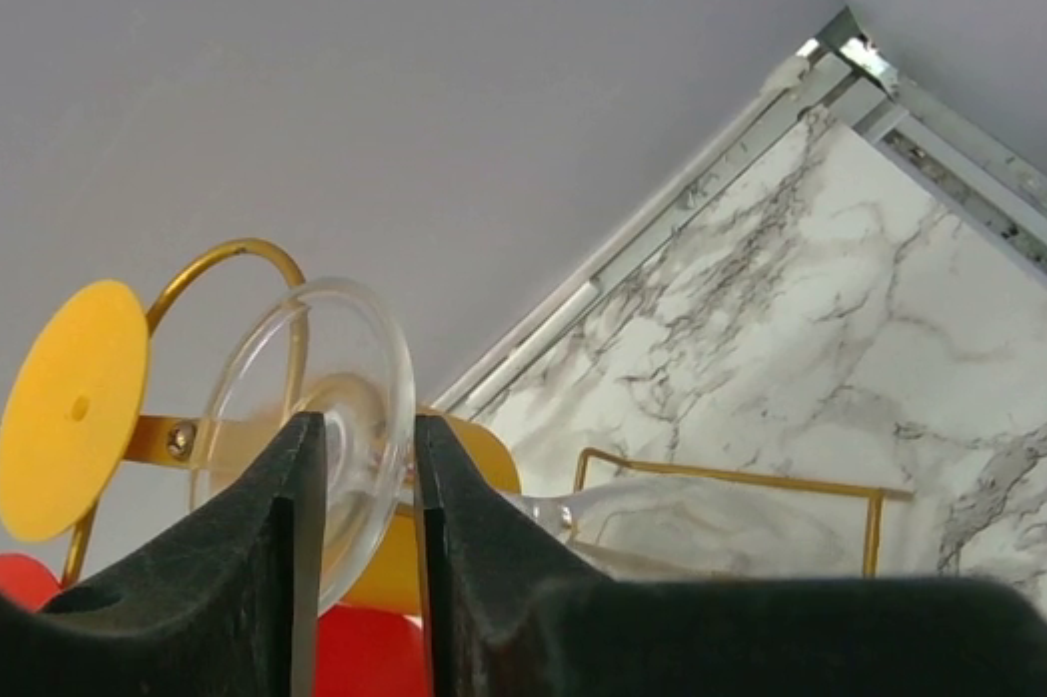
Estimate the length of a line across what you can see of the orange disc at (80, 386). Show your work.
True span ≈ 7.4 cm
Edges: (29, 540), (115, 283)
Apparent span = √((115 - 29)² + (540 - 283)²) = 271 px
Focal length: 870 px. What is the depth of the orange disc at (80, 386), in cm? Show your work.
Distance = focal length · true span / apparent span = 870 · 7.4 / 271 = 23.8 cm
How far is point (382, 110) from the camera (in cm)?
45.3
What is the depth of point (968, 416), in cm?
38.9
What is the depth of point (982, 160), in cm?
44.8
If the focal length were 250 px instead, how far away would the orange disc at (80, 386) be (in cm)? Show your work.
Distance = focal length · true span / apparent span = 250 · 7.4 / 271 = 6.8 cm
